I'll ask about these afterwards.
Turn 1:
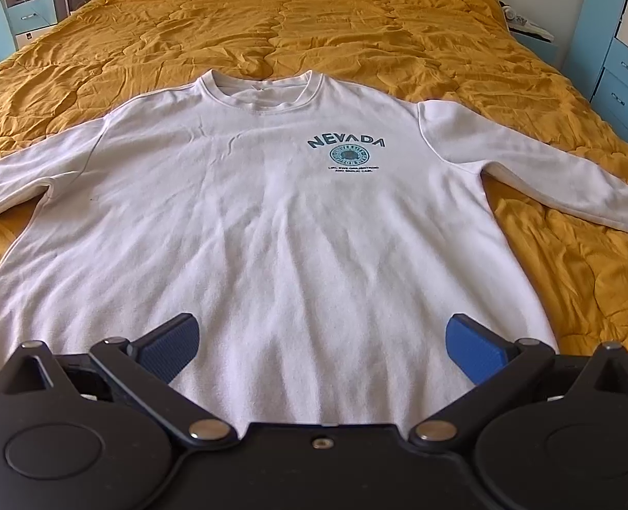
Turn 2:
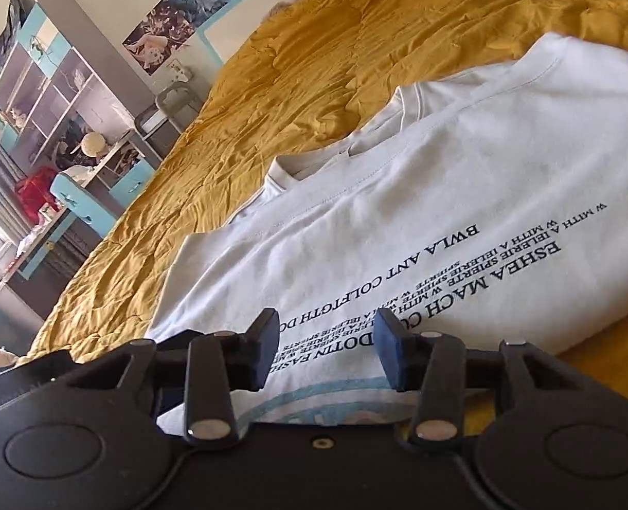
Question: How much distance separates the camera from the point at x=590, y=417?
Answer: The camera is 5.4 centimeters from the point at x=590, y=417.

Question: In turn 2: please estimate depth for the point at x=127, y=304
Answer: Somewhere near 50.5 centimeters.

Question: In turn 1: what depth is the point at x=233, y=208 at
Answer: 38.6 centimeters, roughly.

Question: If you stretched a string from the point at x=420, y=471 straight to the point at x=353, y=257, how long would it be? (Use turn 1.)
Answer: Roughly 29.8 centimeters in a straight line.

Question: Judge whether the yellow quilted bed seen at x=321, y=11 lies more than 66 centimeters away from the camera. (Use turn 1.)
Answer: Yes

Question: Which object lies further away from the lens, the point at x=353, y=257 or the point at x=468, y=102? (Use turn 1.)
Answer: The point at x=468, y=102 is the more distant one.

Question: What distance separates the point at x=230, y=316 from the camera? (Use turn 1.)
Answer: Close to 29.4 centimeters.

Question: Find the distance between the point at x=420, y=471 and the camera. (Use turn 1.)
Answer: It's roughly 5.0 centimeters from the lens.

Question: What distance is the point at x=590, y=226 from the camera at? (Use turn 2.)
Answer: Somewhere near 13.4 centimeters.

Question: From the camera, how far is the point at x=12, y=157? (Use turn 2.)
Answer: I'd estimate 207.4 centimeters.

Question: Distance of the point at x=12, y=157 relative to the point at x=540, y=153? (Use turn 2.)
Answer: Around 303.8 centimeters, point to point.

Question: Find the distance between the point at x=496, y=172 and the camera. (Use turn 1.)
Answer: Roughly 44.8 centimeters.

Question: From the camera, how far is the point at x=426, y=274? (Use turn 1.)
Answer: Approximately 33.5 centimeters.

